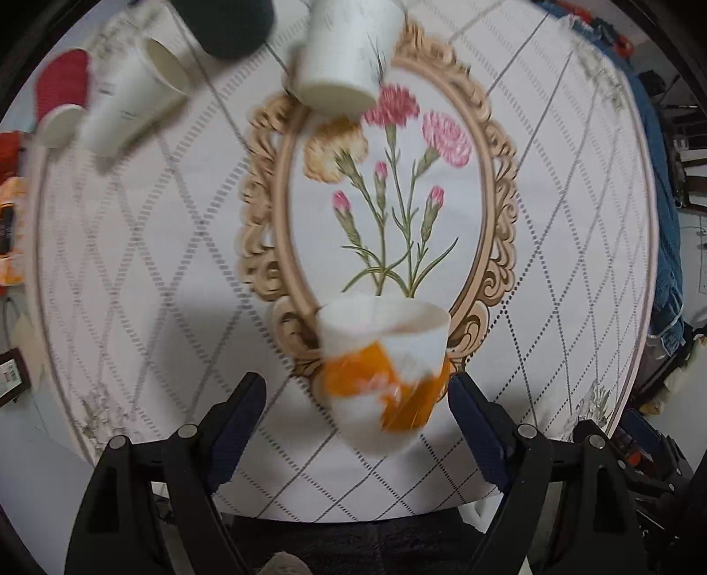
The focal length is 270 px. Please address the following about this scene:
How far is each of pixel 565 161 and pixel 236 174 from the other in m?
0.300

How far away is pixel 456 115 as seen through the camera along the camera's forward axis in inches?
6.94

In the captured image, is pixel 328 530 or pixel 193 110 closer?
pixel 193 110

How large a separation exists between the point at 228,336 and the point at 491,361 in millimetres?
218

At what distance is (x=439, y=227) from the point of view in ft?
0.620

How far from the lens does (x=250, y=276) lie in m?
0.183

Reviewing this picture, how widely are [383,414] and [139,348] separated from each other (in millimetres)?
213

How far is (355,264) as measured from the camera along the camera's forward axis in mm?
188

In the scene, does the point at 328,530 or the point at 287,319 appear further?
the point at 328,530

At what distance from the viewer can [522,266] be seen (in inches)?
7.86

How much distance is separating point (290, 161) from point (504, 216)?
17.0cm

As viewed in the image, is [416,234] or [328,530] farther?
[328,530]

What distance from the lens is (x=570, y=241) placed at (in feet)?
0.660

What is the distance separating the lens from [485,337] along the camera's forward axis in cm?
20.6

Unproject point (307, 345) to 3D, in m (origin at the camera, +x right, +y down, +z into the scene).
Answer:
(-0.034, 0.042, 0.194)

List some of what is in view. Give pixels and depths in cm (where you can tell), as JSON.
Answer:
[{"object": "white paper cup", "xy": [345, 46]}, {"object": "red cup", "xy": [60, 101]}, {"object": "orange label", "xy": [383, 371], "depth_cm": 12.2}, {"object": "dark cup", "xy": [224, 20]}]

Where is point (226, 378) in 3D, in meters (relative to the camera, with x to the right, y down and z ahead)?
(-0.102, 0.072, 0.192)

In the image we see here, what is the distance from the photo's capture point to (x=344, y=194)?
180mm
